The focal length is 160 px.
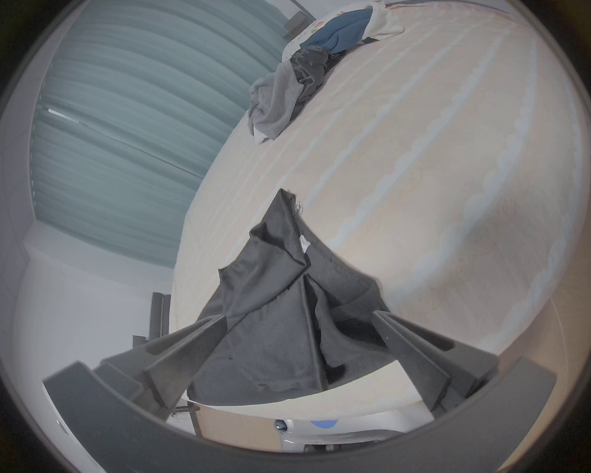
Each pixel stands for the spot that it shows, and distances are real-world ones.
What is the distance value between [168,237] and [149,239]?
11.68 inches

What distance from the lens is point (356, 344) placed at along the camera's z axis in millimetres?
90

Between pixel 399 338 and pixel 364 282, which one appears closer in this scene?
pixel 399 338

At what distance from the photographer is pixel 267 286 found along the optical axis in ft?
0.643

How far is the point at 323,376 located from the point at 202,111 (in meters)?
1.722

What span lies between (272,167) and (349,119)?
0.173 m

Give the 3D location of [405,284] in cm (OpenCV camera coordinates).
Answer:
(8.3, 3.5, 10.4)

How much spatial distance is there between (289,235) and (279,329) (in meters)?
0.111

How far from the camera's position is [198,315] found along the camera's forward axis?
392 millimetres

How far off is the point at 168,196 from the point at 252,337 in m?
1.910

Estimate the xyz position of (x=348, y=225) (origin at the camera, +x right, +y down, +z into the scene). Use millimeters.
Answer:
(53, -12, 155)

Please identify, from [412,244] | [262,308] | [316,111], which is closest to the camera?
[412,244]

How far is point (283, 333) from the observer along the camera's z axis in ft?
0.504

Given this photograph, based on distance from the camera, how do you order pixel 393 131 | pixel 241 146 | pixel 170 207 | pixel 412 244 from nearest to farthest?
pixel 412 244, pixel 393 131, pixel 241 146, pixel 170 207

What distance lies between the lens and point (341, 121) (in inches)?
8.08

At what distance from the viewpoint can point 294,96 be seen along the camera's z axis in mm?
285

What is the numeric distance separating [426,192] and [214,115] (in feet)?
5.399

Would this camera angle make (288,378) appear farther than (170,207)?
No

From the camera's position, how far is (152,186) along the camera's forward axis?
1278 mm

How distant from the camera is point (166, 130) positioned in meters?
1.008

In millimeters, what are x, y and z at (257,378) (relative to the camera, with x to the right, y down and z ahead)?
(-45, 168, 149)

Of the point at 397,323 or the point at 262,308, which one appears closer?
the point at 397,323

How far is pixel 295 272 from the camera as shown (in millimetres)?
173
